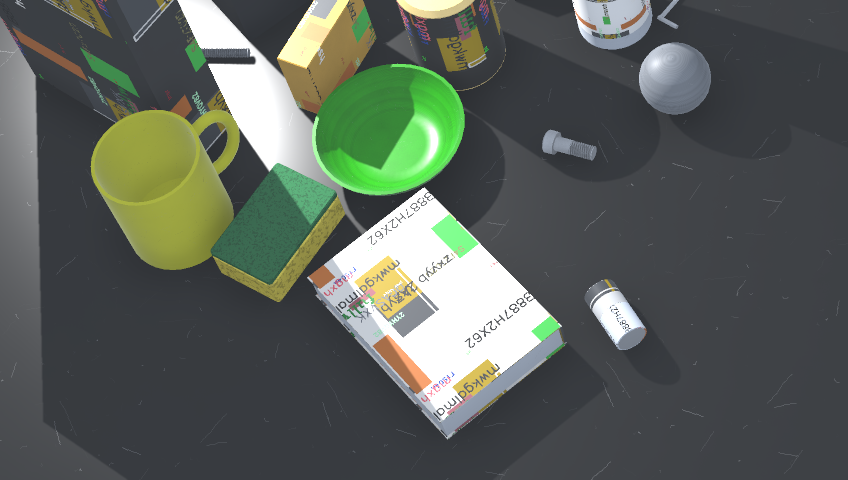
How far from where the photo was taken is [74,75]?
6.336 feet

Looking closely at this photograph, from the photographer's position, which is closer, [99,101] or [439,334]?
[439,334]

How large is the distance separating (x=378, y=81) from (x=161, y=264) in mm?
232

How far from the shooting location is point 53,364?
1.85 meters

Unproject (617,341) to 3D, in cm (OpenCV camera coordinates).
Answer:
(14.5, 7.6, 174.4)

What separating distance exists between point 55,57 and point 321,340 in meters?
0.34

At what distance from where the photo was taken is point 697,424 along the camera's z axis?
1718mm

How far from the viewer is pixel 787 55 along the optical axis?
1.87m

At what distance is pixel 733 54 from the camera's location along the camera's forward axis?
6.162 feet

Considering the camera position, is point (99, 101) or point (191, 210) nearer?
point (191, 210)

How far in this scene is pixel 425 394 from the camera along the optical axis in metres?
1.74

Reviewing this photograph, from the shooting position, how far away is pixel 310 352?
1.81 meters

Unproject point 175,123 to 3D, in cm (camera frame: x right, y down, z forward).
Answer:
(-19.6, -9.2, 184.1)

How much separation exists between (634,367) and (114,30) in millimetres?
469

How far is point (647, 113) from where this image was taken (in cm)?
186.6

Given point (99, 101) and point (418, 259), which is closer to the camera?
point (418, 259)

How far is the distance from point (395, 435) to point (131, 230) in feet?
0.89

